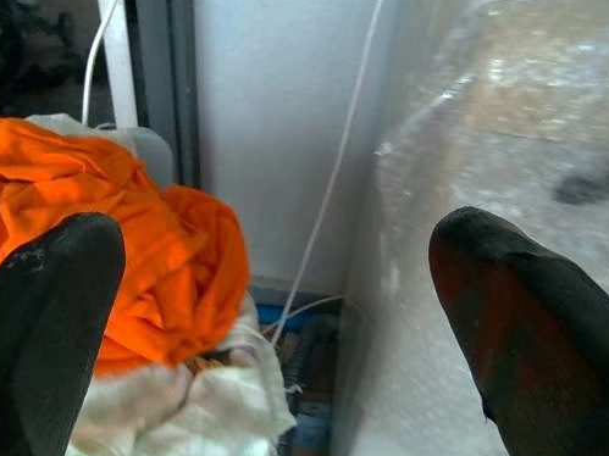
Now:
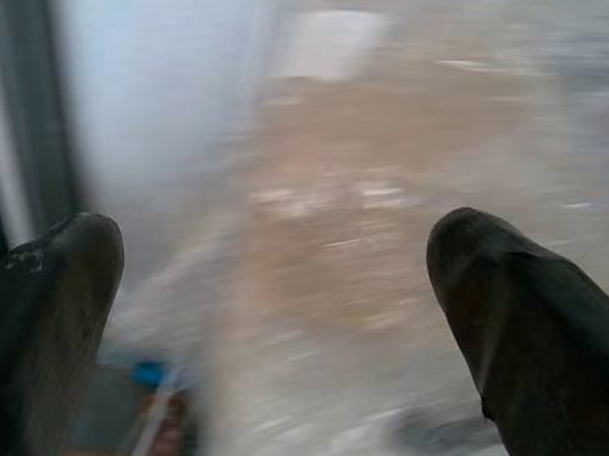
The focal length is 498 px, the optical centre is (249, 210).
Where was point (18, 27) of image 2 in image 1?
[165, 9]
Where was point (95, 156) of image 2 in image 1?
[214, 116]
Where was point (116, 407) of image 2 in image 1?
hidden
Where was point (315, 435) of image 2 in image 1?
hidden
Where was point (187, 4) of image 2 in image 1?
out of view
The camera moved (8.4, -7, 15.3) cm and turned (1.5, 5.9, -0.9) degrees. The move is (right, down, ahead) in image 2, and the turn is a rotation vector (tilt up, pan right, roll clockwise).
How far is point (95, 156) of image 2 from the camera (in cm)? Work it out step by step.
In image 1: (214, 116)
Lens distortion: small
Without the rotation = (214, 116) rotated by (-1.5, -5.9, 0.9) degrees = (164, 127)
Parallax in x = 164 − 95 = 69 px
Pixels from centre = 164 − 249 = -85 px
Depth = (focal length × move right − pixels from centre × move ahead) / parallax = (498 × 8.4 − (-85) × 15.3) / 69 = (4183.2 − (-1300.5)) / 69 = 5483.7 / 69 = 79.5 cm
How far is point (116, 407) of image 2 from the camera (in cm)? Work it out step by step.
In image 1: hidden, so can't triangulate
Depth ≈ 92.0 cm
